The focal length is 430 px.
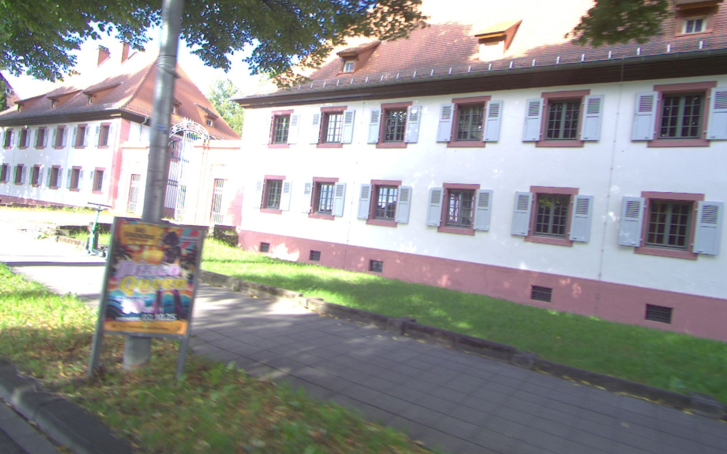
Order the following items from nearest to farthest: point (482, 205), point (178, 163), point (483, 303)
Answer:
point (483, 303) < point (482, 205) < point (178, 163)

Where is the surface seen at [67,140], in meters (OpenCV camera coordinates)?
(-21.73, -6.11, 31.66)

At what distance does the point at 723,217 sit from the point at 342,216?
12310 millimetres

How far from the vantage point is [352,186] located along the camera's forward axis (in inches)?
699

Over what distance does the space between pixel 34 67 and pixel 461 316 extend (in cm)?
1416

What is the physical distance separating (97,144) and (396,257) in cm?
2402

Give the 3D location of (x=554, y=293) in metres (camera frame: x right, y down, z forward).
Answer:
(5.94, 2.00, 13.27)

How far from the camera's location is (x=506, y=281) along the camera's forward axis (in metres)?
14.1

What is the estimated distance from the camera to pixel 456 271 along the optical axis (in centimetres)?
1500

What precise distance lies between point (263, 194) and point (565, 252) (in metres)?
13.4

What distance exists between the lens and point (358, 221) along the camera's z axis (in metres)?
17.4

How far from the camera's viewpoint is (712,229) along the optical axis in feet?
37.2

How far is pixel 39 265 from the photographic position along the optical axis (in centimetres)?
797

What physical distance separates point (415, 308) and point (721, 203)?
30.3 feet

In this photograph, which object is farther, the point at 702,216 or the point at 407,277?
the point at 407,277

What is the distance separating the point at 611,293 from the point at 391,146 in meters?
9.04

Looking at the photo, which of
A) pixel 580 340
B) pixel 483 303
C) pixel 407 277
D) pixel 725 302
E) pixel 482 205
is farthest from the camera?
pixel 407 277

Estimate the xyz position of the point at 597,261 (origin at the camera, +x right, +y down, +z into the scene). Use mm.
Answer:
(7028, 1002, 12756)

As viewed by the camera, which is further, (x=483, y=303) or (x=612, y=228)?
(x=612, y=228)

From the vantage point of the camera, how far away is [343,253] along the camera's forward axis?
695 inches

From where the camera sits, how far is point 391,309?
7.54 m

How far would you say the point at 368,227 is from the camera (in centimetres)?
1718
